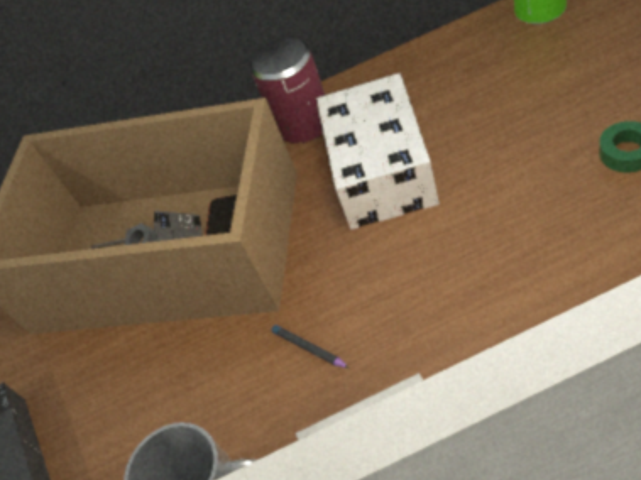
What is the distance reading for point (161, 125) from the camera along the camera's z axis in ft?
2.806

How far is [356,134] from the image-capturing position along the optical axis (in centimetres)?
82.8

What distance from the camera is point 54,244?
2.999 feet

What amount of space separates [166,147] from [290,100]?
0.154 m

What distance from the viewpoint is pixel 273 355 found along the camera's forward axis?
757 mm

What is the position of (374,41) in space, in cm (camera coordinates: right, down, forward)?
(9.9, -36.2, 138.1)

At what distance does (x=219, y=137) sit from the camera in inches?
33.95

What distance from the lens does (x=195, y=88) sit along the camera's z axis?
1323 mm

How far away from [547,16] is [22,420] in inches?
30.60

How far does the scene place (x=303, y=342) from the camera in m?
0.745

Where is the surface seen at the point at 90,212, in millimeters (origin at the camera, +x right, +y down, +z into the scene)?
(-292, -35, 967)

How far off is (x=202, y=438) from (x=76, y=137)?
42.3 centimetres

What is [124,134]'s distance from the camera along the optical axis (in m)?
0.870

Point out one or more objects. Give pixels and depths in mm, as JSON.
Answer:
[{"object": "can", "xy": [290, 88], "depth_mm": 877}, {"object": "pen", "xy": [308, 345], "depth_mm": 741}, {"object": "box", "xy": [16, 474], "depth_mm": 700}]
